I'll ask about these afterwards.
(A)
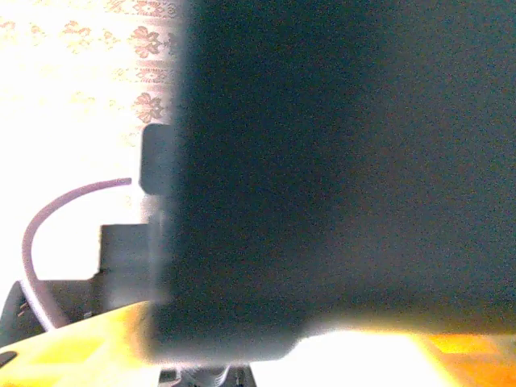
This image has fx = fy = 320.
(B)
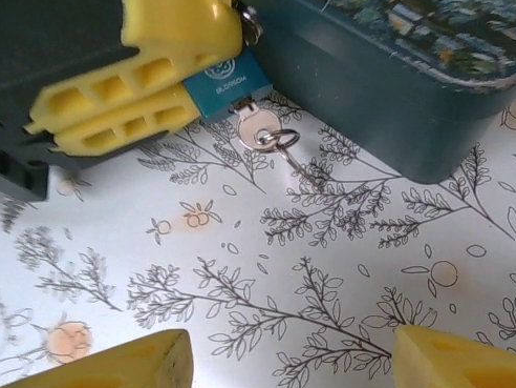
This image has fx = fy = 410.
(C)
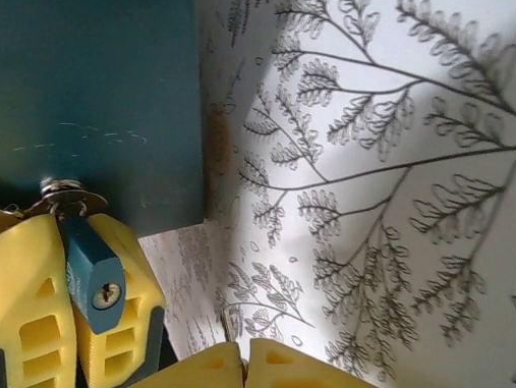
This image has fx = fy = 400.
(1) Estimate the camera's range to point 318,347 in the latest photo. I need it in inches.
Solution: 4.4
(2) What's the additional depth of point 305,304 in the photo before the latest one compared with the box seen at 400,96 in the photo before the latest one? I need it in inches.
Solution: 1.9
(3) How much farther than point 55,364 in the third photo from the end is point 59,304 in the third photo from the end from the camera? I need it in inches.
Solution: 5.2
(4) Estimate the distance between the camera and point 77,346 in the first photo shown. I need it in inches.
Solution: 2.8
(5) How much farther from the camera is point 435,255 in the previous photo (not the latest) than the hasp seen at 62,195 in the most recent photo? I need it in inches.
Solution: 1.3
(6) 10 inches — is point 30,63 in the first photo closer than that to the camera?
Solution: No
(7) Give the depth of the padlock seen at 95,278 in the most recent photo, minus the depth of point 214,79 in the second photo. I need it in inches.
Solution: -1.1
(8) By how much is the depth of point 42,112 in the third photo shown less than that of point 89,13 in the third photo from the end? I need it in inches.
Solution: 22.8
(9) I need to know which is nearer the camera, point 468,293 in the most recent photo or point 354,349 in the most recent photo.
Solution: point 468,293 in the most recent photo
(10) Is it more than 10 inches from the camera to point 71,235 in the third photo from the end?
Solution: Yes
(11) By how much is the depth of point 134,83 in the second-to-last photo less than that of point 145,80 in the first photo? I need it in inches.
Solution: 23.1
